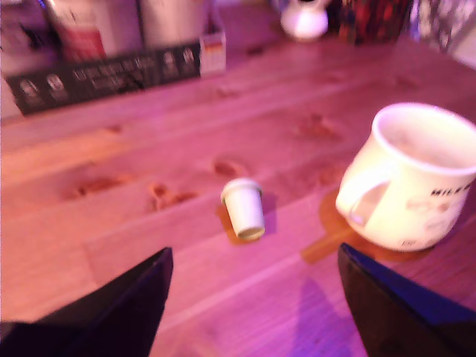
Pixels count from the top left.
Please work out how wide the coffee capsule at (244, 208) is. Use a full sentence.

Measured across, the coffee capsule at (244, 208) comes to 0.028 meters.

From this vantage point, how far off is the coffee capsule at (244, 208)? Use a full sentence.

The estimated depth of the coffee capsule at (244, 208) from the camera is 0.263 meters.

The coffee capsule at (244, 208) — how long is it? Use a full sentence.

In real life, the coffee capsule at (244, 208) is about 0.050 meters long.

